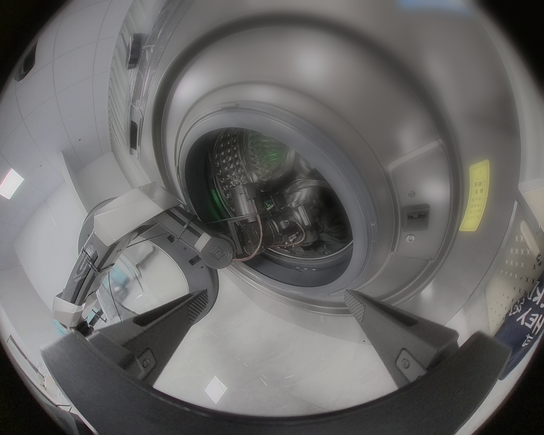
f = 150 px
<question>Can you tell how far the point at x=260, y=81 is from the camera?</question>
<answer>Somewhere near 87 mm.</answer>
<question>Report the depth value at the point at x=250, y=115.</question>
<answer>102 mm.</answer>
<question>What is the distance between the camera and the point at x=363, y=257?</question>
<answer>Roughly 133 mm.</answer>
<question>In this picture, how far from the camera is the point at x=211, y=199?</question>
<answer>313 mm.</answer>
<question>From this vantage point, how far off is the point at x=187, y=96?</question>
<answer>It's about 122 mm away.</answer>
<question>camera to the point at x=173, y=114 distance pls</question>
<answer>149 mm, roughly.</answer>
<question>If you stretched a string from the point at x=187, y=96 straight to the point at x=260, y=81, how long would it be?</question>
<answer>My estimate is 99 mm.</answer>
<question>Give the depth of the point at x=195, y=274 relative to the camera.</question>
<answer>337 mm from the camera.</answer>
